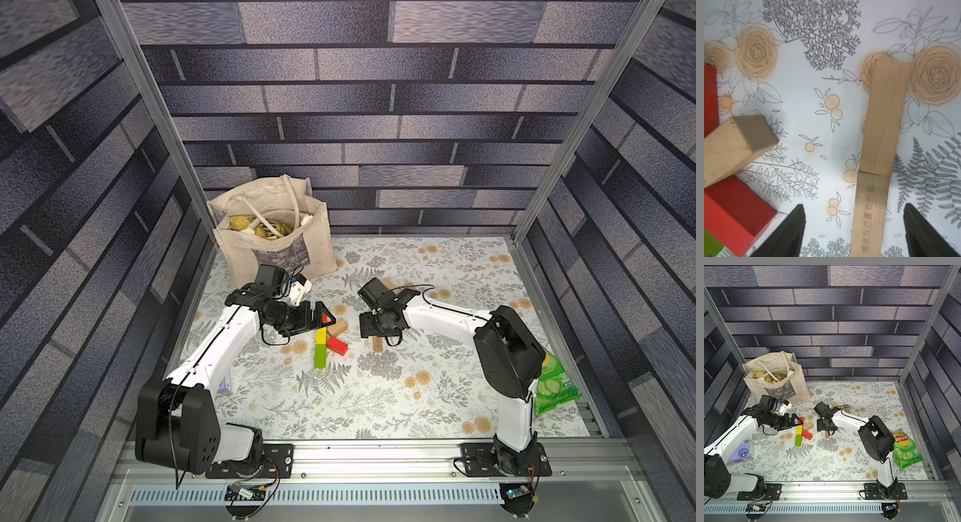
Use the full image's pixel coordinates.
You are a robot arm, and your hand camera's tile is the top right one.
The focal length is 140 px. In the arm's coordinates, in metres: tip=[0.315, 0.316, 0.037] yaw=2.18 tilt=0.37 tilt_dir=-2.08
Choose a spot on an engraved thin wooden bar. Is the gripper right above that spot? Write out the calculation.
Engraved thin wooden bar: at (872, 211)
Spot straight below the gripper: (856, 195)
Offset right in the image ≈ 0.011 m
Offset up in the image ≈ -0.012 m
Image right, in the arm's axes = (cos(yaw), sin(yaw)) = (cos(2.18), sin(2.18)) = (-0.572, 0.820)
Image up, in the arm's axes = (-sin(yaw), cos(yaw)) = (-0.820, -0.572)
Move = offset right × image right + offset up × image up = 0.011 × (-0.572, 0.820) + (-0.012) × (-0.820, -0.572) = (0.004, 0.016) m
Target = tip + move = (0.315, 0.316) + (0.004, 0.016) = (0.319, 0.332) m
Length of the move = √(0.004² + 0.016²) = 0.016 m
Lined up (within 0.02 m)? 0.016 < 0.02, so yes
